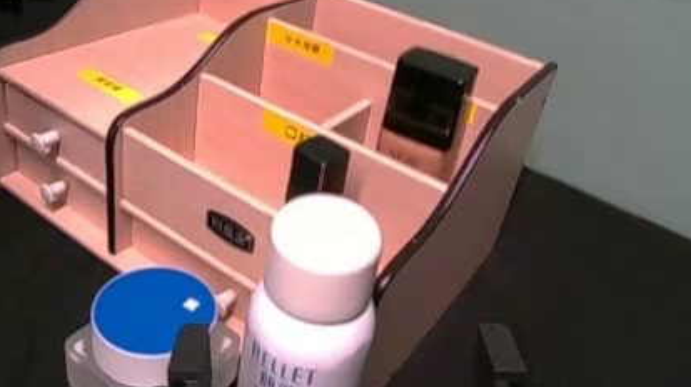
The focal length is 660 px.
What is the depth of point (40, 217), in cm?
40.5
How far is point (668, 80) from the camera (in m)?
0.48
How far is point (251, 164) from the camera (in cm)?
37.4
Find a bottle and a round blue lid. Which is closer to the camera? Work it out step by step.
Bottle: pixel (311, 319), depth ≈ 20.3 cm
Round blue lid: pixel (141, 311), depth ≈ 28.3 cm
Comparison: 20.3 < 28.3
Closer: bottle
